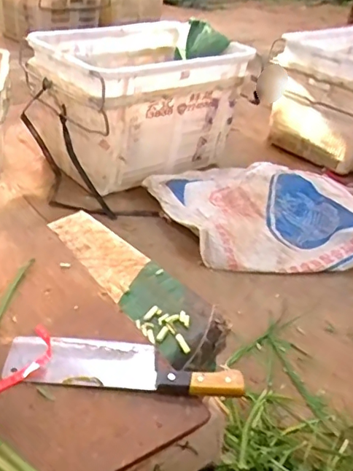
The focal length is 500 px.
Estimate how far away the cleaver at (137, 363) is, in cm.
58.9
